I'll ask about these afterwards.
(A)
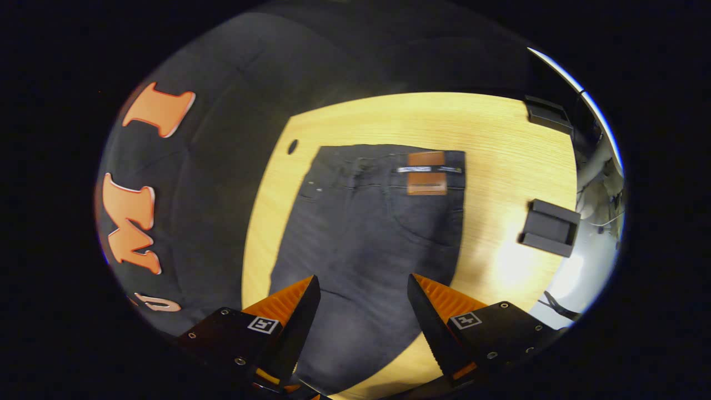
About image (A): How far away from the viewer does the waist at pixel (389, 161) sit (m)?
0.233 m
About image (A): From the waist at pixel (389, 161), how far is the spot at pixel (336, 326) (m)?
0.310 m
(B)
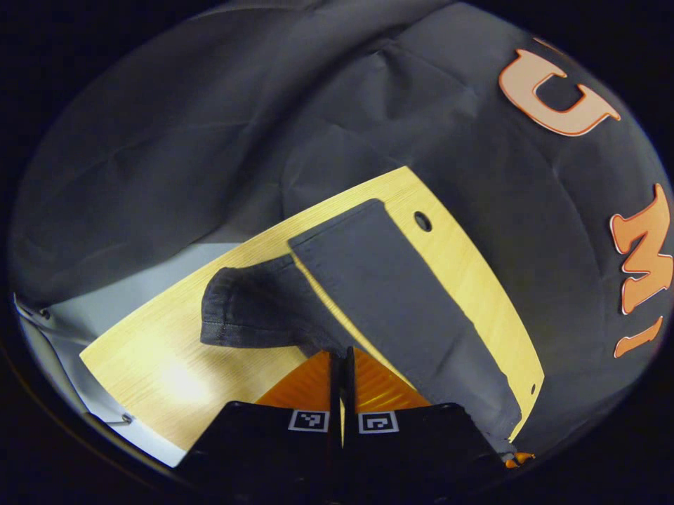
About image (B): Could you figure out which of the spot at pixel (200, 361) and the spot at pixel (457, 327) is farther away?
the spot at pixel (457, 327)
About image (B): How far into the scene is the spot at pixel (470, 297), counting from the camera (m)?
0.425 m
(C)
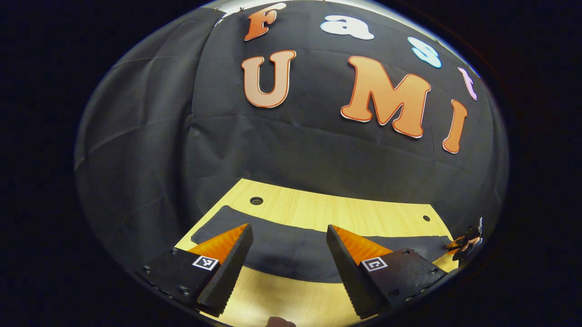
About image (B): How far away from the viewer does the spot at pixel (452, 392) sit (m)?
0.280 m
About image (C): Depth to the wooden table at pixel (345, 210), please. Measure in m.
0.559 m
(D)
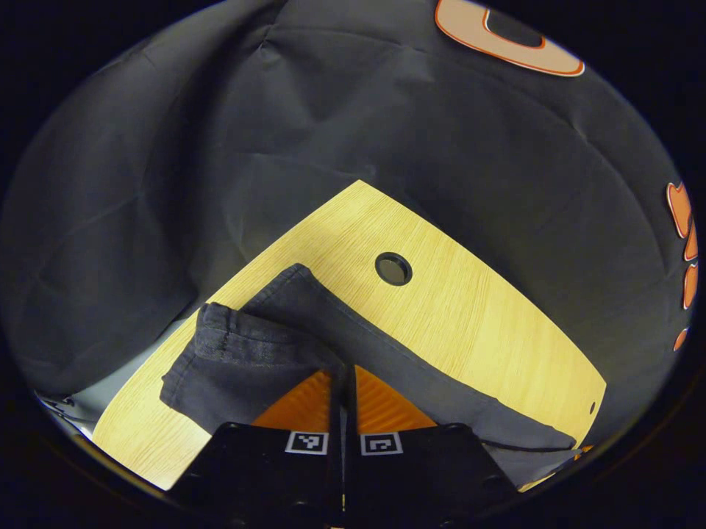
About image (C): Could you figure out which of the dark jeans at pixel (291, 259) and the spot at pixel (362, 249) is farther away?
the dark jeans at pixel (291, 259)
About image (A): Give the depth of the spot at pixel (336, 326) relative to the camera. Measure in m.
0.233 m
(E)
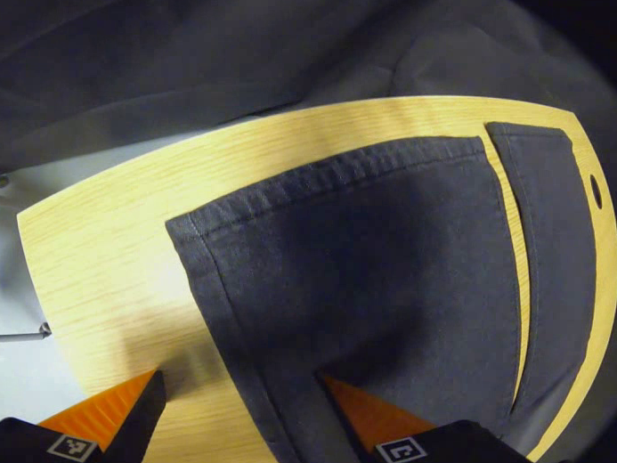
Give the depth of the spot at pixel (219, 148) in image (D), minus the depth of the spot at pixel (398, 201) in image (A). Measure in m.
0.166 m
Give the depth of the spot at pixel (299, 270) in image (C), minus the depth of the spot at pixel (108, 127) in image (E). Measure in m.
-0.372 m
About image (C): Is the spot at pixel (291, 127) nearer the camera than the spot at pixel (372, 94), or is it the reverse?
the spot at pixel (372, 94)
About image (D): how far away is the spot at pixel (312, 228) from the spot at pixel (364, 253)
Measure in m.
0.086 m
